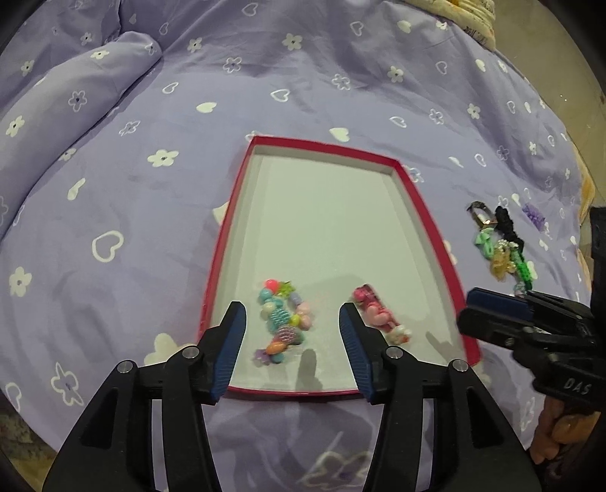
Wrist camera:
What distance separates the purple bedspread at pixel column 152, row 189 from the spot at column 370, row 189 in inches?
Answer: Around 10.7 inches, point to point.
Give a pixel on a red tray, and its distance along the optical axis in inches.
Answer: column 424, row 212, 9.5 inches
